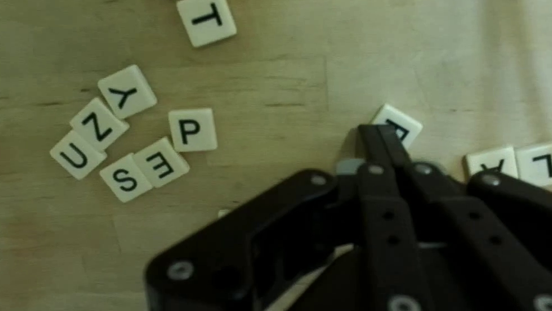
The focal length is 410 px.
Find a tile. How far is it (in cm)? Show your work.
Position in the image: (489, 160)
Edge pixels: (465, 168), (515, 161)
Apparent size = sqrt((515 - 465)**2 + (168 - 161)**2) = 50 px
Real size ~ 2.1 cm
Depth = focal length * real size / apparent size = 410 * 2.1 / 50 = 17.2 cm
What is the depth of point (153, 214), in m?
0.196
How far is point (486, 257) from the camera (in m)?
0.082
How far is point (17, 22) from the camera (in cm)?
17.0
